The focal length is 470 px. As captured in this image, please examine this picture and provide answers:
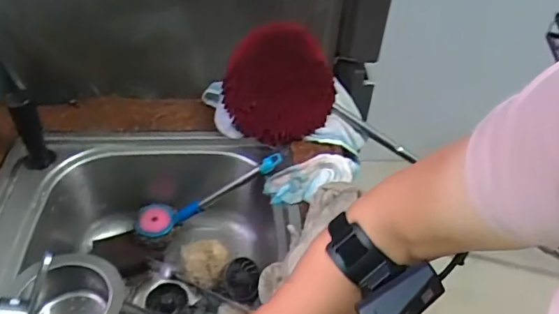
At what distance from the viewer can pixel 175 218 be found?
0.794m

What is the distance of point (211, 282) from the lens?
73.4 centimetres

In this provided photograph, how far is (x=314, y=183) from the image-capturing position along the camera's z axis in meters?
0.683

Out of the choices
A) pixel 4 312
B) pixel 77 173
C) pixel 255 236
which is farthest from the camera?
pixel 255 236

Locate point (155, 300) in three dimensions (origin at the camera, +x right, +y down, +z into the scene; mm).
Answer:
(-198, 229, 756)

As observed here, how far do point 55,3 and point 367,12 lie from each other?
0.537 metres

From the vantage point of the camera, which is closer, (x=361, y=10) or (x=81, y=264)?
(x=81, y=264)

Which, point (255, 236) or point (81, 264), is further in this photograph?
point (255, 236)

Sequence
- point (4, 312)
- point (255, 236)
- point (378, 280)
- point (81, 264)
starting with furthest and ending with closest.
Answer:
point (255, 236) → point (81, 264) → point (4, 312) → point (378, 280)

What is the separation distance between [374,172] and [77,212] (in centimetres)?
48.7

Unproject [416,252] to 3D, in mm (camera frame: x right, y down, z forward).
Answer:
(110, 76, 380)

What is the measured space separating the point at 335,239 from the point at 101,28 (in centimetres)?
60.2

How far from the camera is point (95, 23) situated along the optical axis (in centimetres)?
79.0

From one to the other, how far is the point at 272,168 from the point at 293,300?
0.345 m

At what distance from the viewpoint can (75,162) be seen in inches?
28.71

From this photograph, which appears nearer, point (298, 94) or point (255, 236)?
point (298, 94)

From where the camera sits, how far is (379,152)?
0.833 metres

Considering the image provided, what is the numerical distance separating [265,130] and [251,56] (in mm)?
117

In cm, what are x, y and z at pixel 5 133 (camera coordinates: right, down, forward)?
(-42.6, -3.6, 73.9)

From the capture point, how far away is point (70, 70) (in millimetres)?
799

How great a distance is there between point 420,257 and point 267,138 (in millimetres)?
414

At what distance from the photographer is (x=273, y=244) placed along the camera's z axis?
76.5 cm

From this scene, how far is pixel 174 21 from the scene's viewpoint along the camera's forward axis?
2.597 feet
